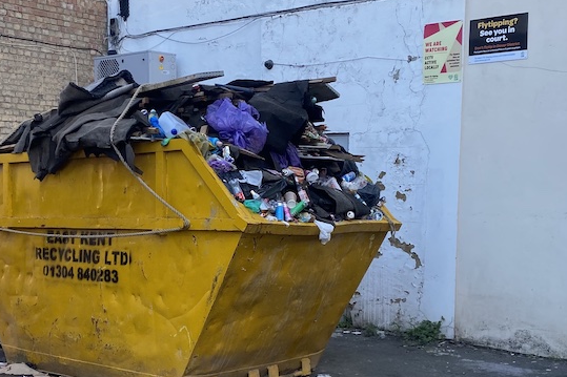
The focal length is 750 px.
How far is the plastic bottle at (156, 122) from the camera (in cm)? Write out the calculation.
Edges: (151, 109), (160, 137)
Real size: about 20.7 cm
Apparent size = sqrt((160 - 151)^2 + (137 - 109)^2) = 29 px
Depth = focal length * real size / apparent size = 750 * 20.7 / 29 = 535.3 cm
